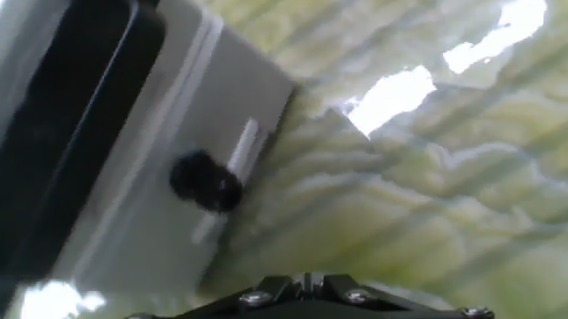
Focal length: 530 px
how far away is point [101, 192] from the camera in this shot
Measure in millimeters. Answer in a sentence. The distance between the lens and point [101, 192] is 276 mm.
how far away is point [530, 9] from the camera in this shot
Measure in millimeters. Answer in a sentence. The distance between the lens and point [530, 9] is 306 mm.
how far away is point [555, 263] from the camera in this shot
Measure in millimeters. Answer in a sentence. The distance between the lens and point [555, 263] is 268 mm.
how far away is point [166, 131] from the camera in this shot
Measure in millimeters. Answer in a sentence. The distance between the lens and point [166, 131] is 288 mm.
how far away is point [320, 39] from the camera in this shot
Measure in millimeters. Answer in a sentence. The distance between the lens and point [320, 39] is 374 mm.
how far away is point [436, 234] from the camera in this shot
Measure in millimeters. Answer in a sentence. The distance between the lens and point [436, 234] is 302 mm.
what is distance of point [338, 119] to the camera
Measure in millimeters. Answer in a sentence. Point [338, 119] appears at a camera distance of 352 mm.
